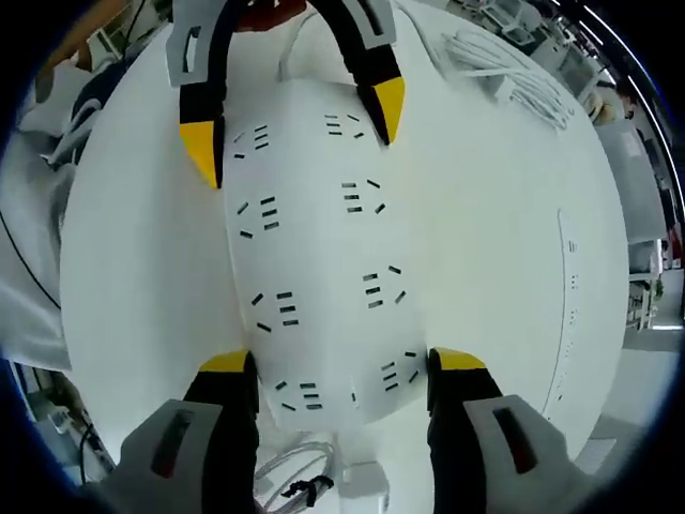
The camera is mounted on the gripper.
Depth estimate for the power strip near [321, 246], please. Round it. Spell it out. ten centimetres
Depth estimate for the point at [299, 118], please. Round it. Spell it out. ten centimetres
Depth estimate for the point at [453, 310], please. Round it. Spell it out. fourteen centimetres
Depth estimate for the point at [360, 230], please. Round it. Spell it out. ten centimetres
